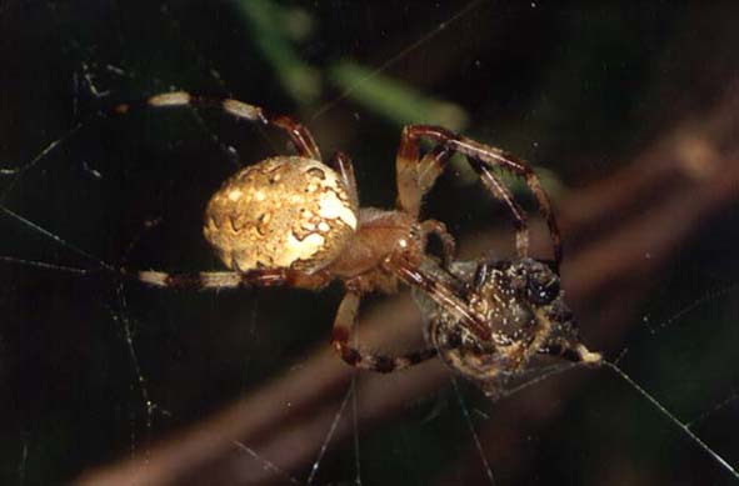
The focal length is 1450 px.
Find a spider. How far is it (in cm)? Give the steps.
Location: (346, 234)
Opposite edges: (114, 110), (557, 264)
Size in the image = √((557 - 114)² + (264 - 110)²) = 469 px
True size ≈ 2.8 cm
Distance = focal length · true size / size in the image = 1450 · 2.8 / 469 = 8.7 cm
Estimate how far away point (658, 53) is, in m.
0.096
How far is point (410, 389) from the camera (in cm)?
9.8
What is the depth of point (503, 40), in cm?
9.8
